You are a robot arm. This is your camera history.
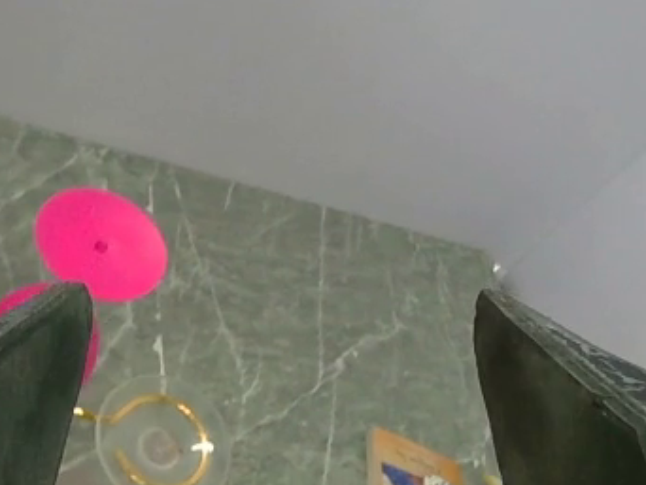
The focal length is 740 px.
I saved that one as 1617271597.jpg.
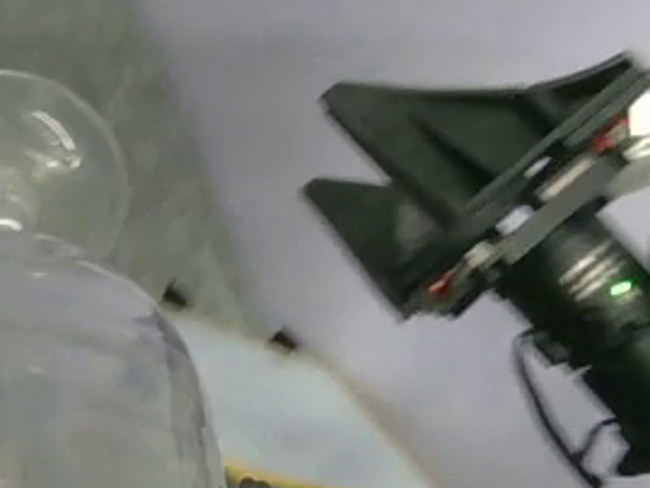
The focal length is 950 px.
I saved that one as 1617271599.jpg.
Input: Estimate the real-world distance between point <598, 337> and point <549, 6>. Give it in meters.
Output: 0.446 m.
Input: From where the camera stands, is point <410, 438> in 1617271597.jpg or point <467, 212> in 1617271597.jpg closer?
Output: Point <410, 438> in 1617271597.jpg.
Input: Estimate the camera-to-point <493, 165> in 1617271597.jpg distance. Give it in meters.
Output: 1.079 m.
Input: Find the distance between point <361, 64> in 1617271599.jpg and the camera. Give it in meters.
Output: 0.870 m.
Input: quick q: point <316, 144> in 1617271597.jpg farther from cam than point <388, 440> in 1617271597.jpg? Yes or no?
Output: Yes.
